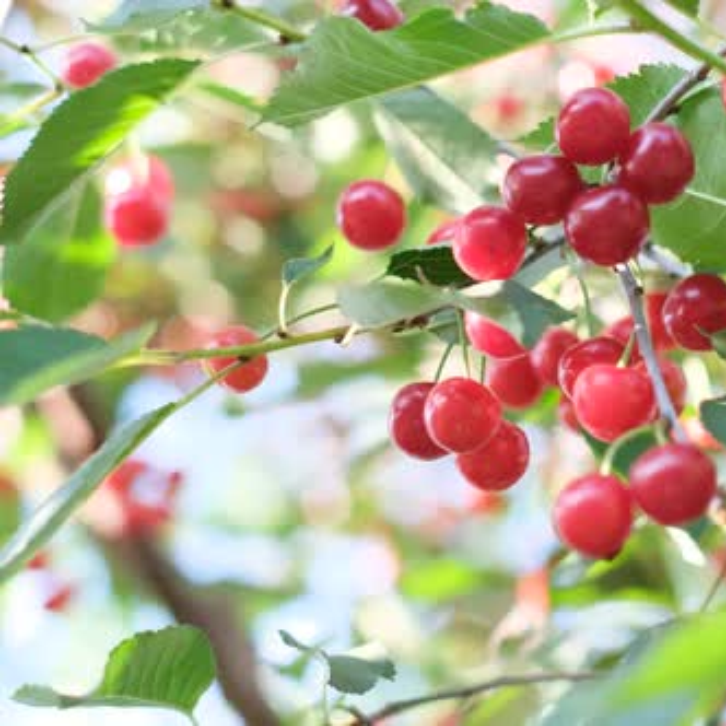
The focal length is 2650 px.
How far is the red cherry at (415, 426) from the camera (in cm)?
68.0
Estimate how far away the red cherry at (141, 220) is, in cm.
97.3
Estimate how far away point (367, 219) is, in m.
0.789
